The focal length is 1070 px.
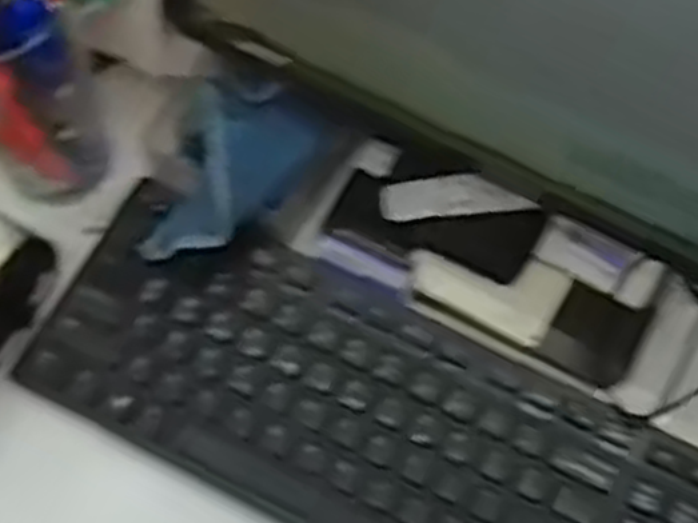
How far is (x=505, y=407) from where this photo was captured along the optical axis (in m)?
0.51

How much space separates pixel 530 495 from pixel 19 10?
1.032 feet

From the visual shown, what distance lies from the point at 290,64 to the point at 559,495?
24.0cm

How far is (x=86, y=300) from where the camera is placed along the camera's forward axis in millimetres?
544

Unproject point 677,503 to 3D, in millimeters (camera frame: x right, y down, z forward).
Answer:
(154, 114, 490)

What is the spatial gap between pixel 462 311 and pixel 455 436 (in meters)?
0.07

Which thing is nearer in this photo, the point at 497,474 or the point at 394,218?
the point at 497,474

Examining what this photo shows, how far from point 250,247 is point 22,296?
0.381 feet

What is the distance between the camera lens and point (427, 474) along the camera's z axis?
1.651 feet

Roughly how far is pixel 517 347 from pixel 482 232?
63 mm

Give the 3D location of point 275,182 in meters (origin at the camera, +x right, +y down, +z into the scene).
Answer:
(-0.036, -0.039, 0.525)

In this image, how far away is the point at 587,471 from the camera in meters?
0.50

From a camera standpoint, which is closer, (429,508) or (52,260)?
(429,508)

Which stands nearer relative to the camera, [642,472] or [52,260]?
[642,472]

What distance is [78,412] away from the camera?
52.3cm

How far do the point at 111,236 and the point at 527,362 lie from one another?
0.23 meters

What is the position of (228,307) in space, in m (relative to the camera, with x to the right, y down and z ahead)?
(-0.060, 0.023, 0.538)

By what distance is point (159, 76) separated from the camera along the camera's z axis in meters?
0.57

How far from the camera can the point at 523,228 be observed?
55.6 centimetres

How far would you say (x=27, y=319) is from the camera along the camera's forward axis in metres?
0.54

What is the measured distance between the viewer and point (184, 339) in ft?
1.75
